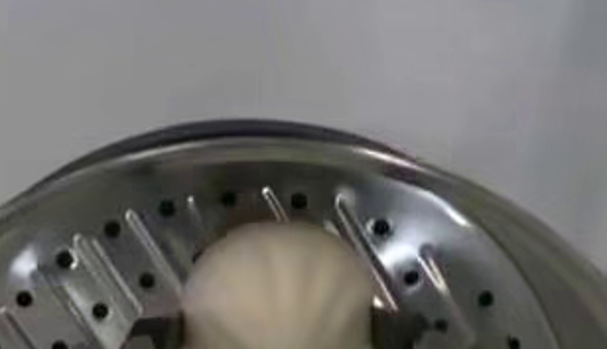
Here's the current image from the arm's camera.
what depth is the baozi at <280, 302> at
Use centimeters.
23

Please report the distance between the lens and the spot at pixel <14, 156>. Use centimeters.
38

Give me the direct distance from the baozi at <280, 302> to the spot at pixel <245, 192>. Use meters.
0.05

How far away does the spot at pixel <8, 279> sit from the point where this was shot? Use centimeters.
25

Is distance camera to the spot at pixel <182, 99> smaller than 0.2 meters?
no

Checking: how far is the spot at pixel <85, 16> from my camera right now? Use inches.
15

